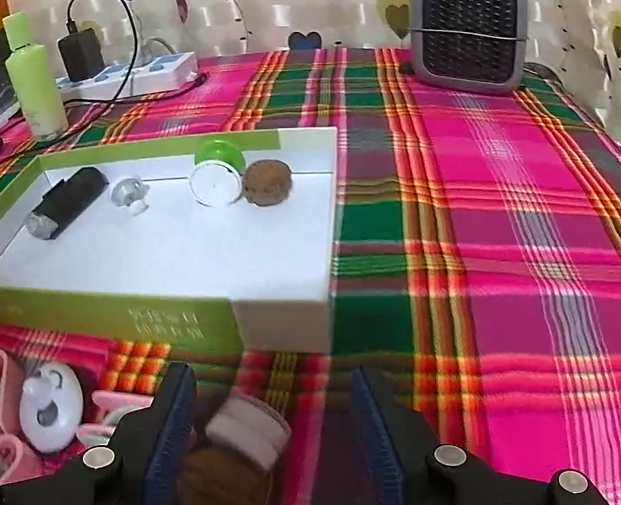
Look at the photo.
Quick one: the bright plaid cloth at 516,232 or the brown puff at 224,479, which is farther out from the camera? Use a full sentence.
Between the brown puff at 224,479 and the bright plaid cloth at 516,232, the more distant from the lens is the bright plaid cloth.
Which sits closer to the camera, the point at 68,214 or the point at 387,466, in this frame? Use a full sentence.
Looking at the point at 68,214 and the point at 387,466, what sits nearer the lens is the point at 387,466.
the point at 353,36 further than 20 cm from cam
yes
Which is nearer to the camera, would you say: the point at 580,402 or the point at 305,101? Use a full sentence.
Between the point at 580,402 and the point at 305,101, the lens is nearest to the point at 580,402.
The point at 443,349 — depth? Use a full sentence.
The point at 443,349 appears at a camera distance of 18.1 cm.
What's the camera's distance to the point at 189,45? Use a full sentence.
In camera coordinates, the point at 189,45 has a depth of 56.1 cm.
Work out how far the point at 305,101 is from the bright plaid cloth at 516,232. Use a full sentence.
Taking depth into account, the point at 305,101 and the bright plaid cloth at 516,232 are 24.0 cm apart.
